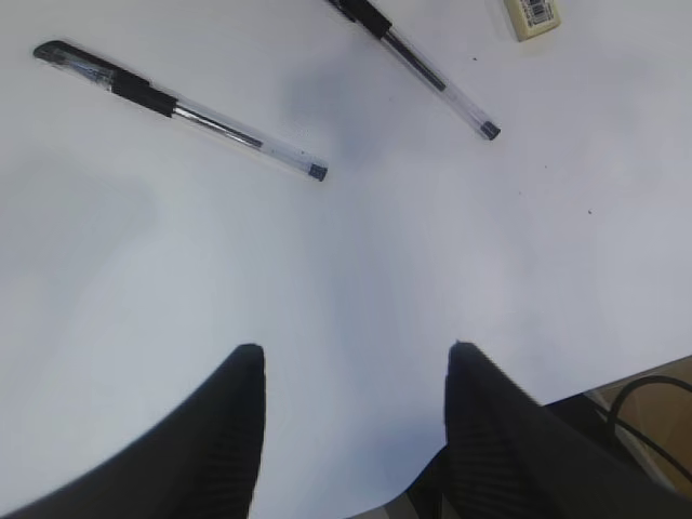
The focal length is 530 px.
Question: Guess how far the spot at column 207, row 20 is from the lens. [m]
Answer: Roughly 0.273 meters

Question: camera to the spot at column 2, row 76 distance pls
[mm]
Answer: Roughly 258 millimeters

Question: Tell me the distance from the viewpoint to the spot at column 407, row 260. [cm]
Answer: Roughly 29.9 centimeters

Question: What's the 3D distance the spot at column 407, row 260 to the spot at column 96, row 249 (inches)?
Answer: Roughly 6.4 inches

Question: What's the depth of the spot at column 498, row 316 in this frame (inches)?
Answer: Roughly 12.2 inches

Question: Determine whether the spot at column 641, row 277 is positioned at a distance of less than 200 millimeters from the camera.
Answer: No

